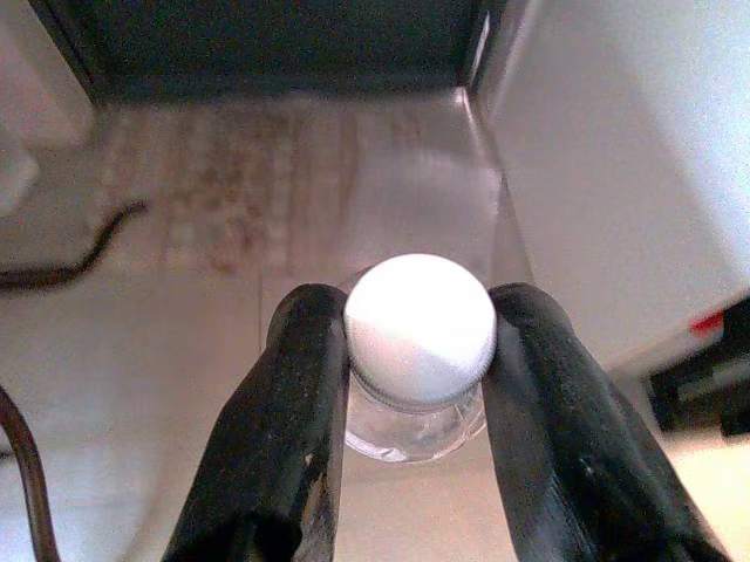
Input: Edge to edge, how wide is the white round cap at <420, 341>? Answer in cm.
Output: 2.6 centimetres.
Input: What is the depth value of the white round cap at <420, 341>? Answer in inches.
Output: 3.2 inches.
